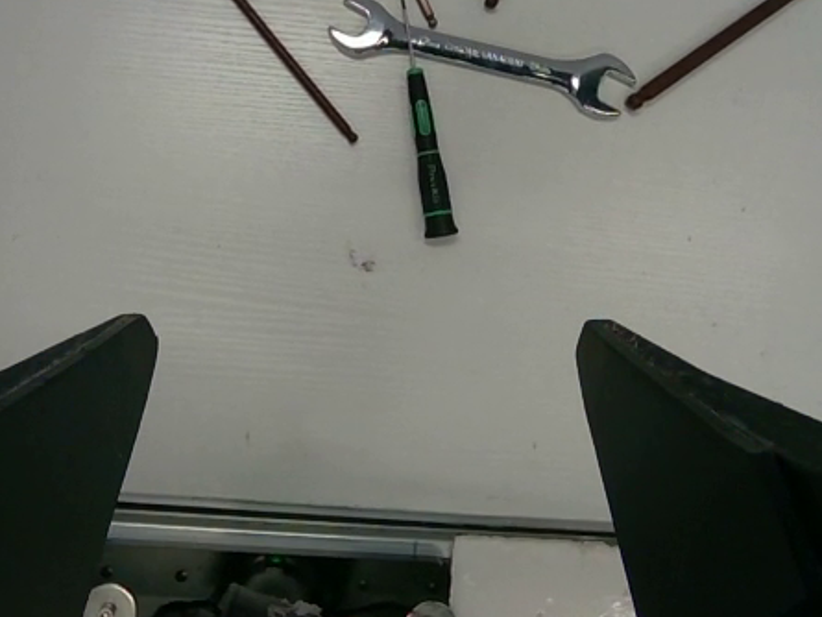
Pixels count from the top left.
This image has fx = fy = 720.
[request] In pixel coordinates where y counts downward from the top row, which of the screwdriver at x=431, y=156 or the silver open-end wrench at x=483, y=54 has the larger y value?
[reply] the screwdriver
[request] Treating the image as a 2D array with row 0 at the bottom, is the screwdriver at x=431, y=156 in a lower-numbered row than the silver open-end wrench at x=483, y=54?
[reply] yes
